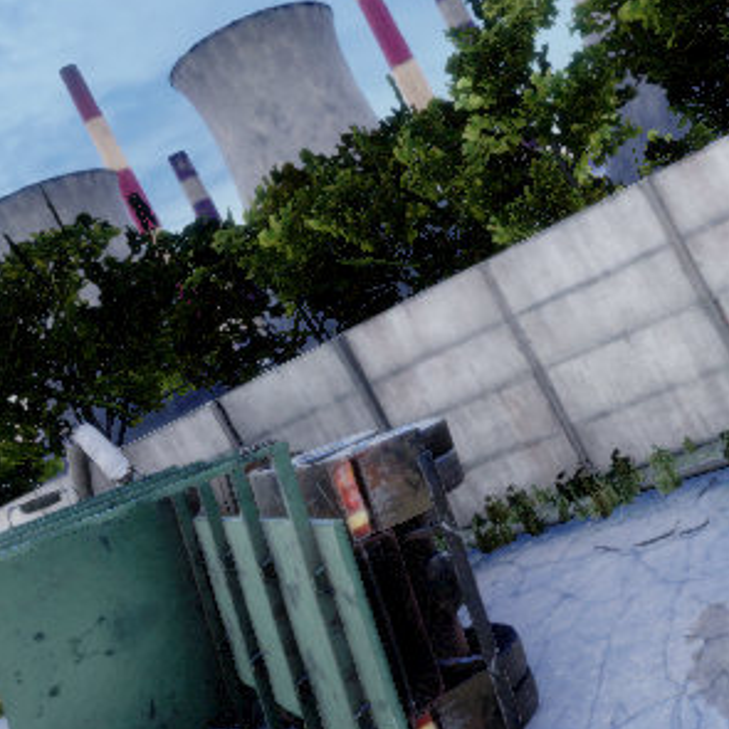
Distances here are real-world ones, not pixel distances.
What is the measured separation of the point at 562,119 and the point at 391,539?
8145 millimetres

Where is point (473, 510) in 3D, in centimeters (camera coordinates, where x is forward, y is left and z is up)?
(1321, -184, -225)

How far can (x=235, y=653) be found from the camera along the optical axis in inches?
420

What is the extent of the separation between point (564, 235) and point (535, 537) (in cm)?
425

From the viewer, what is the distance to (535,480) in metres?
12.5

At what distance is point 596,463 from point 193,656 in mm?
6012

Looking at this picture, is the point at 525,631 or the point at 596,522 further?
the point at 596,522

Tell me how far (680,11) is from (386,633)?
36.6ft

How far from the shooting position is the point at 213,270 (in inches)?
863

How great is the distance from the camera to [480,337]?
39.8 ft

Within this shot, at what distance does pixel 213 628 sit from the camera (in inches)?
427

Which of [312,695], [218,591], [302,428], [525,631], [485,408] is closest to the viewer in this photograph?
[312,695]

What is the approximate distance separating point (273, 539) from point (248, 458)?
1485 mm

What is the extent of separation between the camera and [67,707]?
36.2 ft

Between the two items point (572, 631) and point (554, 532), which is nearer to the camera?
point (572, 631)

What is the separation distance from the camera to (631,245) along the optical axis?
10412 millimetres

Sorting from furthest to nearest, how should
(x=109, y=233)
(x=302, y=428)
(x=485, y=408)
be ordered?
(x=109, y=233)
(x=302, y=428)
(x=485, y=408)

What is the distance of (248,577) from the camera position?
919cm

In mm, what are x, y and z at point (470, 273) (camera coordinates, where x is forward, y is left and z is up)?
(11843, -1649, 1424)

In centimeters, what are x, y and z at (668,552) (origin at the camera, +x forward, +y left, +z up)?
(885, -342, -204)

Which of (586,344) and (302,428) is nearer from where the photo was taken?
(586,344)

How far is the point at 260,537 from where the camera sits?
821 cm

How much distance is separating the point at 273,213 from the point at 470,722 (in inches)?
403
